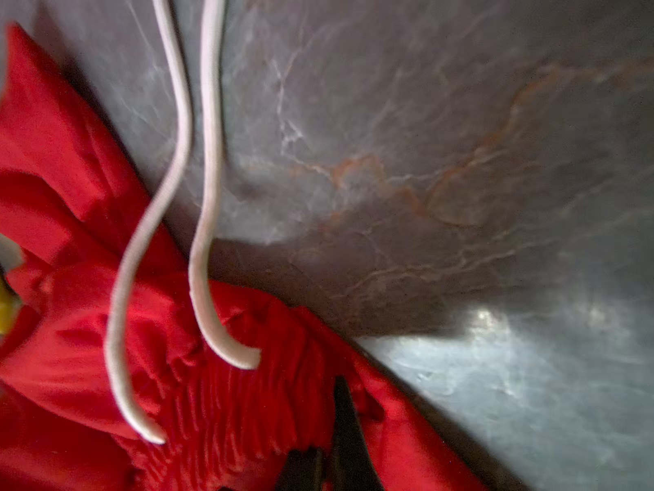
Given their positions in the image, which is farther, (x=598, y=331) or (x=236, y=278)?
(x=236, y=278)

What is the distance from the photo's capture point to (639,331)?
6.8 cm

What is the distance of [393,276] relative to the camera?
3.57 inches

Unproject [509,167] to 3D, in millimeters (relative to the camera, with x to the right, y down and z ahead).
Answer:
(44, -18, 66)

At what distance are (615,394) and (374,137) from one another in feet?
0.302

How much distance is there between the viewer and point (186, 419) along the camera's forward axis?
0.099 meters

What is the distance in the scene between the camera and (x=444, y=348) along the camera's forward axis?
0.093 meters

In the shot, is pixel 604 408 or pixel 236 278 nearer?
pixel 604 408

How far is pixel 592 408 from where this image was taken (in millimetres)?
80

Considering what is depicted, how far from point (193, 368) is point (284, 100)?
97 millimetres

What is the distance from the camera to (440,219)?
78 mm

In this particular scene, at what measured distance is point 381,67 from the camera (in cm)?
6.9

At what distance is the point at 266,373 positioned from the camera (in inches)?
3.67

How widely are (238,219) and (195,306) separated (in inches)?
1.35

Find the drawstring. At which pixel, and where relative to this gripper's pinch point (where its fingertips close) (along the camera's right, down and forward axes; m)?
[213,170], offset (-0.039, -0.074, 0.005)

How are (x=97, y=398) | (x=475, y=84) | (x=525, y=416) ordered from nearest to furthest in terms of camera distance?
(x=475, y=84) → (x=525, y=416) → (x=97, y=398)

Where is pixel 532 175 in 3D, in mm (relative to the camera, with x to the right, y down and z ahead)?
(48, -15, 65)

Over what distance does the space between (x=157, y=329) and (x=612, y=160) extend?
148mm
